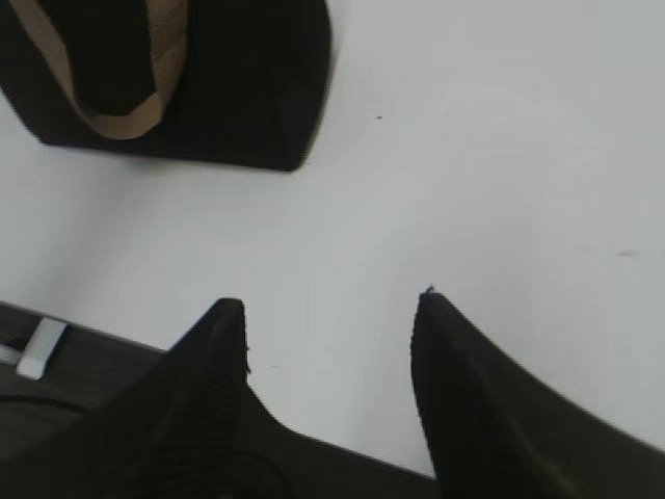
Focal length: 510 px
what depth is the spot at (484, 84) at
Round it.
45 centimeters, roughly.
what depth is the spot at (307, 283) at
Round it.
38 centimeters, roughly.
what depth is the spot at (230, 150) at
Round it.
41 centimeters, roughly.
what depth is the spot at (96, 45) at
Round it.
36 centimeters, roughly.
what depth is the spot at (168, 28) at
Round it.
33 centimeters, roughly.
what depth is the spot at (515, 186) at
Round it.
40 centimeters, roughly.
